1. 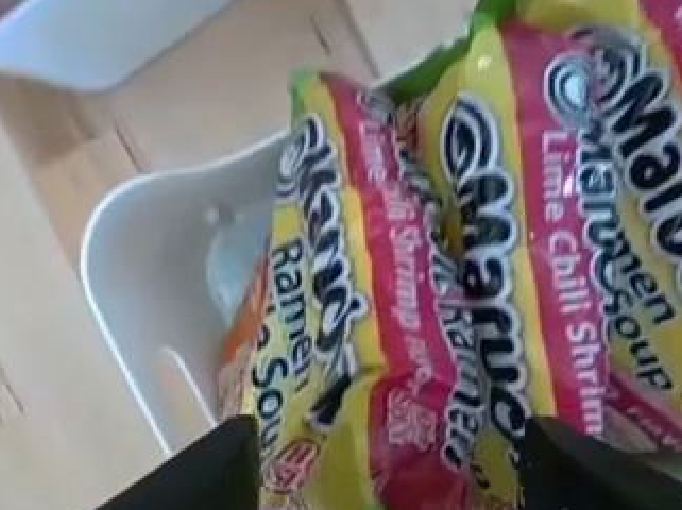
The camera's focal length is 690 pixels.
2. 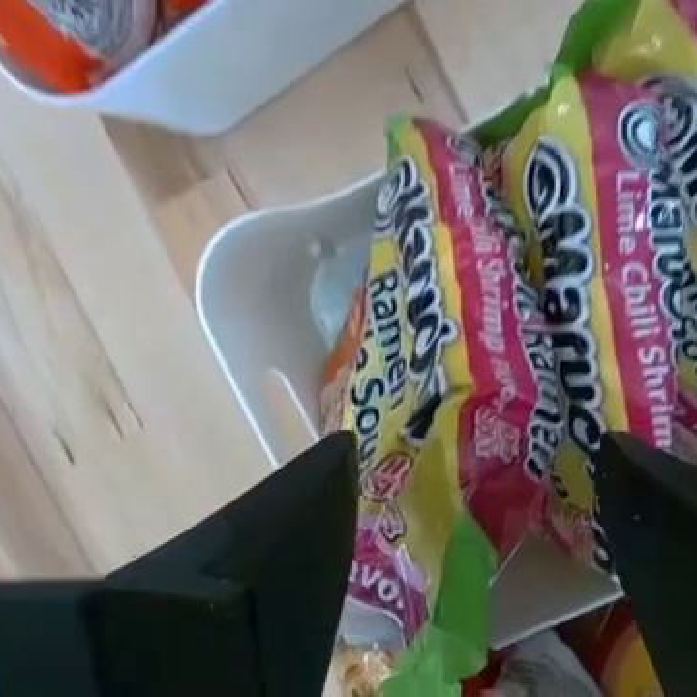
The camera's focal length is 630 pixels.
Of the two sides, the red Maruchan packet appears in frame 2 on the right.
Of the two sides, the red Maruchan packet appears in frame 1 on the right.
